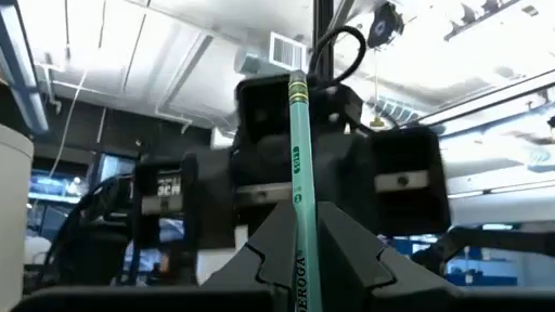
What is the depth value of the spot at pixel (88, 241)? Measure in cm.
42.5 centimeters
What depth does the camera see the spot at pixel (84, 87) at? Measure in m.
3.963 meters
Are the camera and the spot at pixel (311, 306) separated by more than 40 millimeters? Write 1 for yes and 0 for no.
1
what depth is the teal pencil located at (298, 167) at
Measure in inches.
4.2 inches
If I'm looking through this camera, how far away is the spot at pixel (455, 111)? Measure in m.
2.938 meters
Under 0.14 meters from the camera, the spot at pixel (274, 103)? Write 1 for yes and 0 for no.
0
